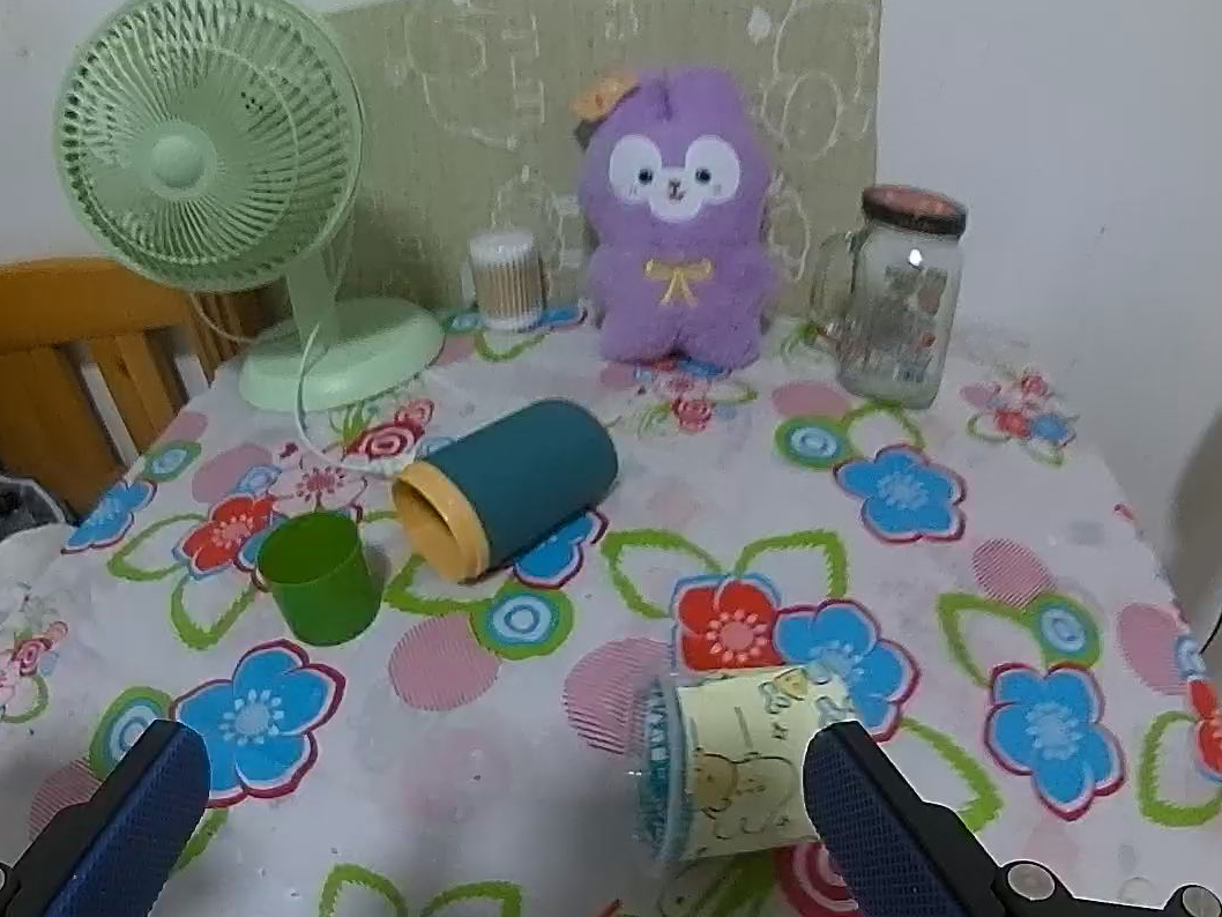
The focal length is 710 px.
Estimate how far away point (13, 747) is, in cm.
30.0
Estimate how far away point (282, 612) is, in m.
0.332
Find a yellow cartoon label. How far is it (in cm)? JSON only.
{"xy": [753, 727], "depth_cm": 20.4}
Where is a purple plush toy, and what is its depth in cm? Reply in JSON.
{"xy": [676, 169], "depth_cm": 43.2}
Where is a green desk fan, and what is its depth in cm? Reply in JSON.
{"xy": [208, 112], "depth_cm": 33.4}
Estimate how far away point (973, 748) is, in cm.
24.4
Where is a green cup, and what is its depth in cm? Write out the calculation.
Position in the image: (323, 544)
Edge pixels: (296, 518), (341, 643)
Span in the image = √((341 − 296)² + (643 − 518)²) = 133 px
Actual span ≈ 6.7 cm
Depth = focal length × actual span / span in the image = 710 × 6.7 / 133 = 35.8 cm
